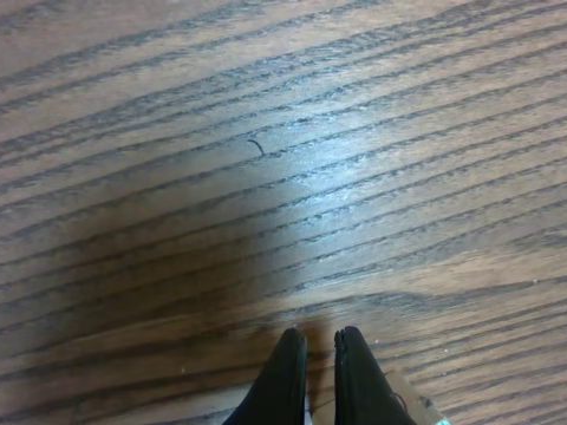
the table at column 410, row 141 distance to camera (centimetres) = 11.6
point column 134, row 301 depth value (centimetres) = 10.7
3D dist point column 176, row 286 to the table at column 410, row 141 (centimetres) = 8.1
point column 443, row 148 range from camera (centimetres) = 11.7
